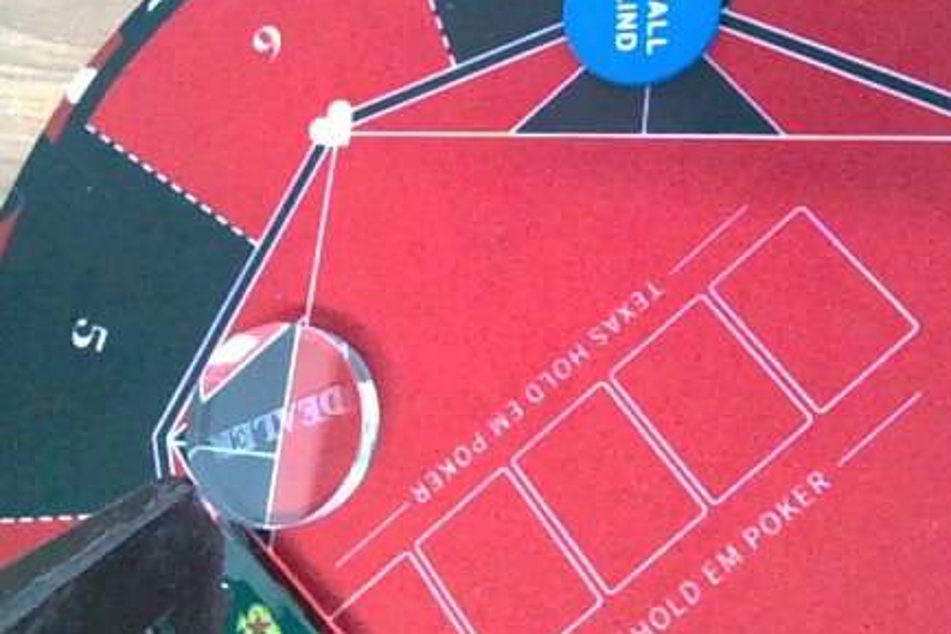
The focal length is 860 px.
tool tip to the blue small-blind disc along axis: 19 centimetres
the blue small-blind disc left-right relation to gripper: right
